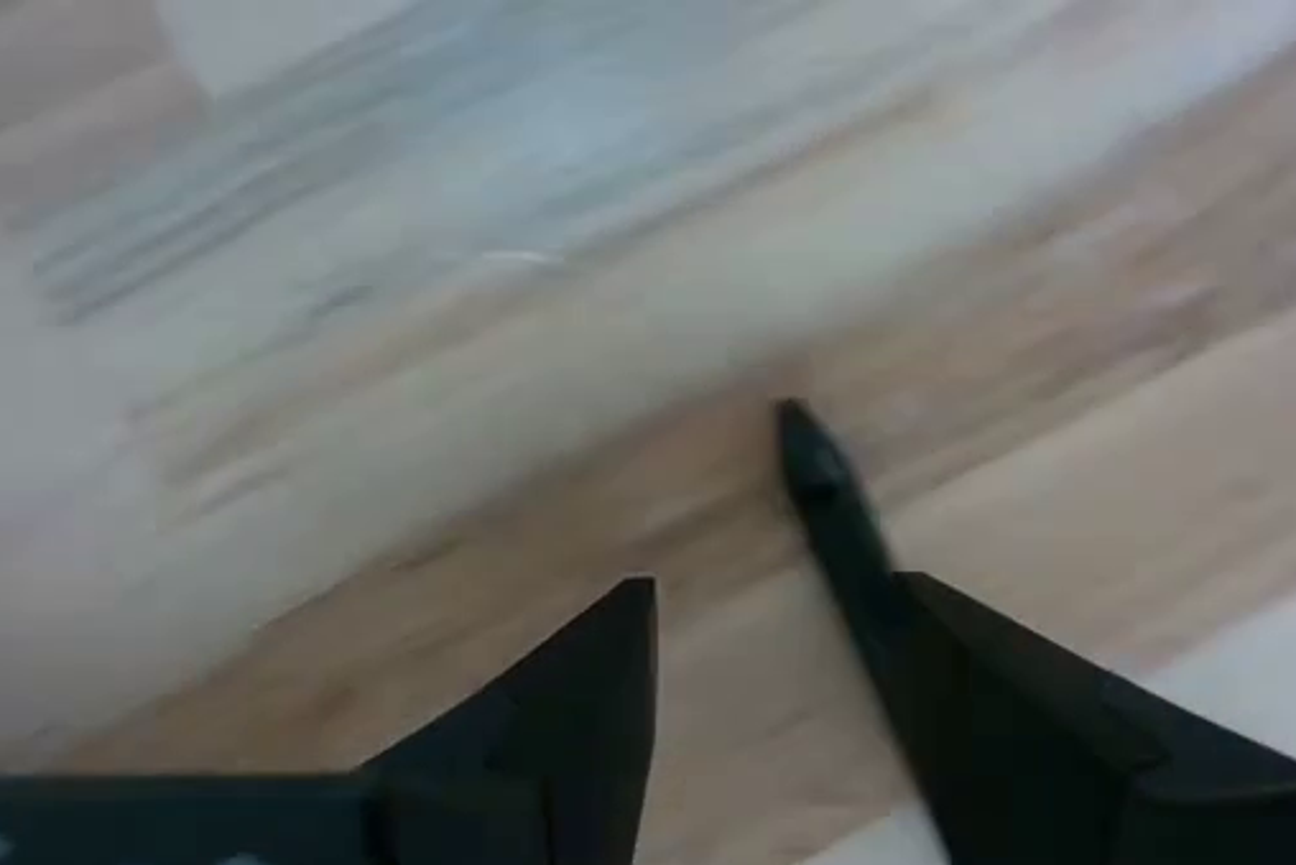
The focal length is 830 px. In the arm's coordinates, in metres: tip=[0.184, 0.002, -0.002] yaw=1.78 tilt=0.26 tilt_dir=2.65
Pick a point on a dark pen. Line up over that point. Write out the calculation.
Dark pen: at (840, 521)
Where the gripper would land: (751, 586)
Gap right in the image ≈ 0.011 m
Gap up in the image ≈ 0.010 m
Image right, in the arm's axes = (cos(yaw), sin(yaw)) = (cos(1.78), sin(1.78)) = (-0.208, 0.978)
Image up, in the arm's axes = (-sin(yaw), cos(yaw)) = (-0.978, -0.208)
Move = gap right × image right + gap up × image up = 0.011 × (-0.208, 0.978) + 0.010 × (-0.978, -0.208) = (-0.012, 0.009) m
Goal = tip + move = (0.184, 0.002) + (-0.012, 0.009) = (0.172, 0.011) m
Distance to move = √((-0.012)² + 0.009²) = 0.015 m
Lined up before moving (within 0.02 m)? 0.015 < 0.02, so yes
